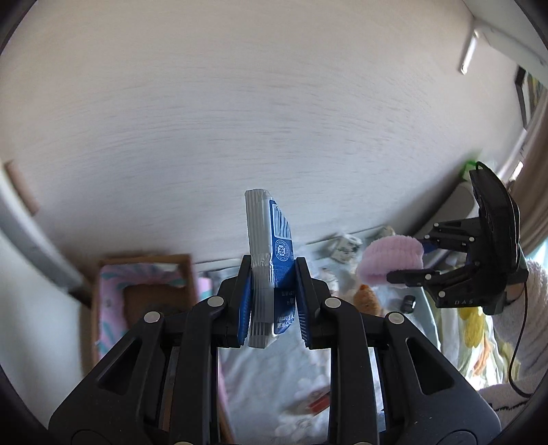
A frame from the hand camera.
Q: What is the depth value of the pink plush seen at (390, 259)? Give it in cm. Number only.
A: 25.7
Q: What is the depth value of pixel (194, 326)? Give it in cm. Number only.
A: 6.2
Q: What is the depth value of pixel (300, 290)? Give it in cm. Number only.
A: 9.1
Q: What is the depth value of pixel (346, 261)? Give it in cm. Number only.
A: 46.6
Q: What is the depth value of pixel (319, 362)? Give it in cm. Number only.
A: 35.1
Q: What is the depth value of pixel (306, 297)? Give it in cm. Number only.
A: 8.3
